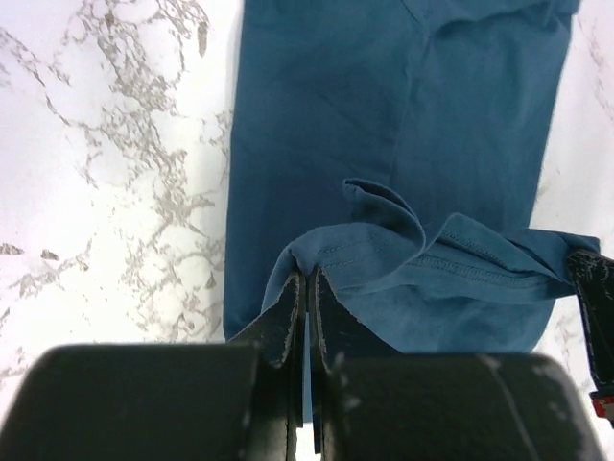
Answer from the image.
For this image, is the camera closer to pixel (402, 15) or not, when compared with pixel (591, 217)? (yes/no) -> Yes
Roughly how far is pixel (132, 75) from the shirt located at (384, 106) in the actual scene? Use a full sentence. -> Going straight from pixel (132, 75) to the shirt located at (384, 106) covers 151 millimetres.
how far pixel (148, 186) from pixel (454, 123)
Use a full sentence. -> Pixel (148, 186) and pixel (454, 123) sit about 208 millimetres from each other.
Am I right that pixel (29, 187) is closer to the camera than pixel (454, 123), or not? (yes/no) -> Yes
how far between pixel (591, 217) and pixel (402, 15)
Use a full sentence. -> In the real scene, pixel (591, 217) and pixel (402, 15) are separated by 249 millimetres, point to point.
